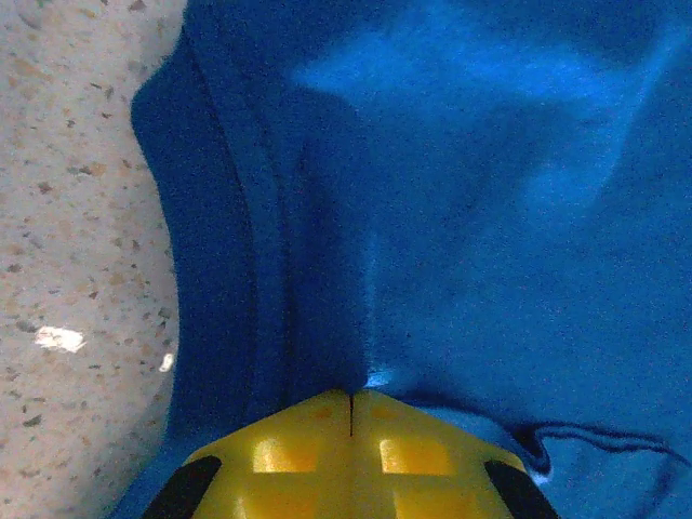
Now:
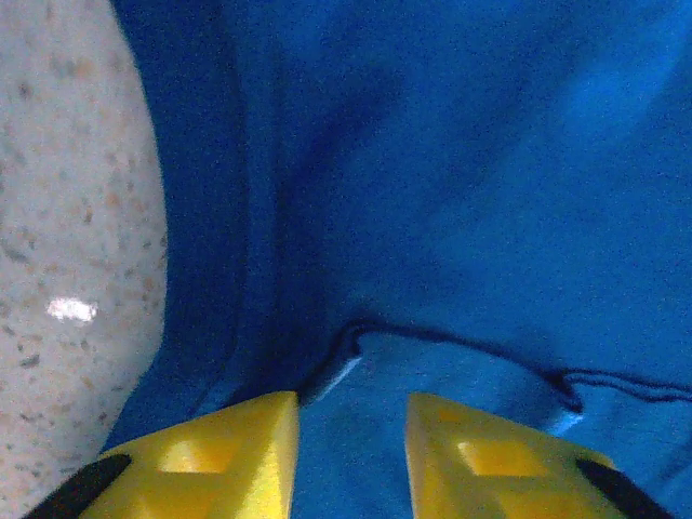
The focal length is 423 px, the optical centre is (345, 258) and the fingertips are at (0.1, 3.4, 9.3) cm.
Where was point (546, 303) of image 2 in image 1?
[516, 362]
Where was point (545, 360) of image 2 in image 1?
[517, 416]
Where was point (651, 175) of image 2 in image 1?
[605, 251]
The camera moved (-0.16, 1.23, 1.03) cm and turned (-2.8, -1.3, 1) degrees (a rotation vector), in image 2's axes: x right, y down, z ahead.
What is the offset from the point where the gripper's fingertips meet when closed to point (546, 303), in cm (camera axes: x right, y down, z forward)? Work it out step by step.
Match in image 1: (516, 362)
Lens distortion: small
Without the rotation = (516, 362) rotated by (2.8, 1.3, -1) degrees = (527, 338)
Disparity in y = 338 − 303 = 35 px
Pixels from centre = 338 − 258 = 80 px
Depth = (focal length × move down − pixels from centre × move ahead) ÷ disparity = (423 × 1.23 − 80 × 1.03) ÷ 35 = (520.29 − 82.4) ÷ 35 = 437.89 ÷ 35 = 12.5 cm
Right of the camera = (x − centre x) × depth ÷ focal length = (546 − 345) × 12.5 ÷ 423 = 5.9 cm
Down from the camera = (y − centre y) × depth ÷ focal length = (303 − 258) × 12.5 ÷ 423 = 1.3 cm
From the fingertips = (right, down, depth) − fingertips = (5.9, 1.3, 12.5) − (0.1, 3.4, 9.3) = (5.8, -2.1, 3.2) cm
Is that point where the fingertips would close? no
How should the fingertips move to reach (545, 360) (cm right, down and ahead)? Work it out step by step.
Match in image 1: (517, 416)
Lens distortion: small
Without the rotation = (517, 416) rotated by (2.8, 1.3, -1) degrees = (528, 391)
Disparity in y = 391 − 360 = 31 px
Pixels from centre = 391 − 258 = 133 px
Depth = (focal length × move down − pixels from centre × move ahead) ÷ disparity = (423 × 1.23 − 133 × 1.03) ÷ 31 = (520.29 − 136.99) ÷ 31 = 383.3 ÷ 31 = 12.4 cm
Right of the camera = (x − centre x) × depth ÷ focal length = (545 − 345) × 12.4 ÷ 423 = 5.9 cm
Down from the camera = (y − centre y) × depth ÷ focal length = (360 − 258) × 12.4 ÷ 423 = 3.0 cm
From the fingertips = (right, down, depth) − fingertips = (5.9, 3.0, 12.4) − (0.1, 3.4, 9.3) = (5.8, -0.4, 3.1) cm
Is that point where the fingertips would close? no
